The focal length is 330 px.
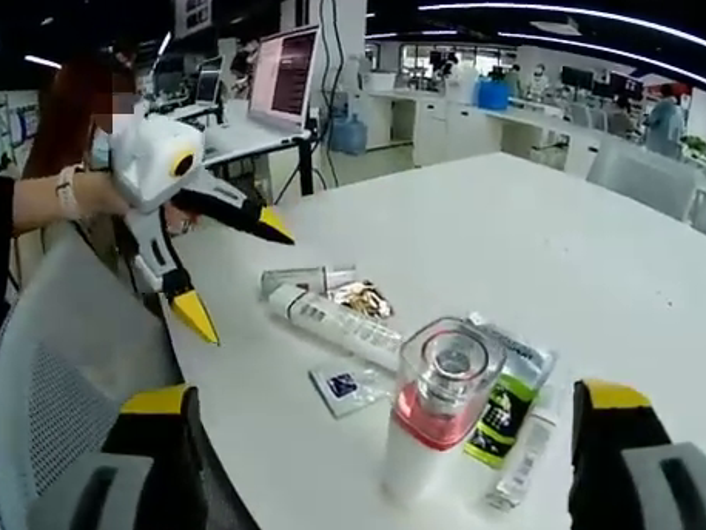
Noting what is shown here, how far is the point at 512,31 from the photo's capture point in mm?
4119

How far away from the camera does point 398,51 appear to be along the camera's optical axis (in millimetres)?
4726

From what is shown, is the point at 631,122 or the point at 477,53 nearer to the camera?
the point at 631,122

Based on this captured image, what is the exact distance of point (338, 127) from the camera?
347.4 centimetres

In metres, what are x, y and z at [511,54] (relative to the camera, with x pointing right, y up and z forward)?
(2.649, 3.622, 4.240)

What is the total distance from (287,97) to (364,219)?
1.109 ft

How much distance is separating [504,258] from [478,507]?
0.39 meters

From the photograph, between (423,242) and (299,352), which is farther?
(423,242)

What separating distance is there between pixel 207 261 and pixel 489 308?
420mm

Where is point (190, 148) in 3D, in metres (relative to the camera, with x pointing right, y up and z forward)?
(-0.134, 0.091, 0.228)

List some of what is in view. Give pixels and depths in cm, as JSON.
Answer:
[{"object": "pump bottle", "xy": [440, 405], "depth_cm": 12.6}]

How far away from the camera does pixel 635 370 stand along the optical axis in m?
0.26

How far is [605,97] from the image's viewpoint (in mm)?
3082

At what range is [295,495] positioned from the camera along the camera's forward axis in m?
0.20

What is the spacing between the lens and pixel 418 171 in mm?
836

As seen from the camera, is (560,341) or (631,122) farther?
(631,122)

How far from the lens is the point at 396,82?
11.944 feet

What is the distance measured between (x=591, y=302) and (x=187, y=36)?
1.80 m
